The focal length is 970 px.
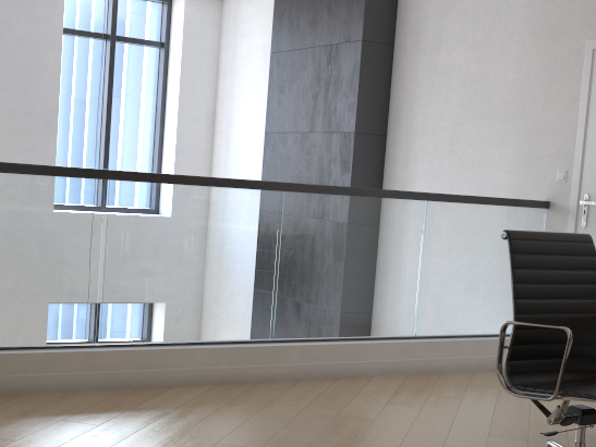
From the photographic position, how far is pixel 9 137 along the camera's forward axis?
31.5 feet

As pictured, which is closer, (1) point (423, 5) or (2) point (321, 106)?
(1) point (423, 5)

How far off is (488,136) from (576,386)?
11.9 ft

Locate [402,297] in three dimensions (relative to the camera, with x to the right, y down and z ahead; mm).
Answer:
(633, 449, 5840)

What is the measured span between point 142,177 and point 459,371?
7.83ft

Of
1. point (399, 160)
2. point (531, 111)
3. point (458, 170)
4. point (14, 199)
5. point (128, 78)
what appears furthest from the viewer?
point (128, 78)

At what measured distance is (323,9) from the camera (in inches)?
326

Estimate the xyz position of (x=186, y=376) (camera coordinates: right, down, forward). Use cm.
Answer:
(-58, 80, 502)

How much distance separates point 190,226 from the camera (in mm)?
5081

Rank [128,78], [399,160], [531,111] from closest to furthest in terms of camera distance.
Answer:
[531,111], [399,160], [128,78]

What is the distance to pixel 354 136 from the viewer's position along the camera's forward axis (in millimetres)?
7796

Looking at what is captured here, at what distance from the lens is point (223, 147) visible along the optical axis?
1052 cm

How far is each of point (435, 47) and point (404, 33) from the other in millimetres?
433

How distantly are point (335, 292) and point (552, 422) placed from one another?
7.37 ft

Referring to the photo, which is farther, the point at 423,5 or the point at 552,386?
the point at 423,5

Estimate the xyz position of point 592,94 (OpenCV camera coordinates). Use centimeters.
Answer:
(185, -81, 611)

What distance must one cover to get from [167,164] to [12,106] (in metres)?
1.83

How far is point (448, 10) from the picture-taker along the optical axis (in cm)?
735

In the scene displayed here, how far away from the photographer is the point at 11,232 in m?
4.61

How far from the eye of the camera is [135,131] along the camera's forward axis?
10763 mm

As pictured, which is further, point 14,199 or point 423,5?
point 423,5

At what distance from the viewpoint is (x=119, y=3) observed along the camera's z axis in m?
10.6

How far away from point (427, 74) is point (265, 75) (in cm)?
263
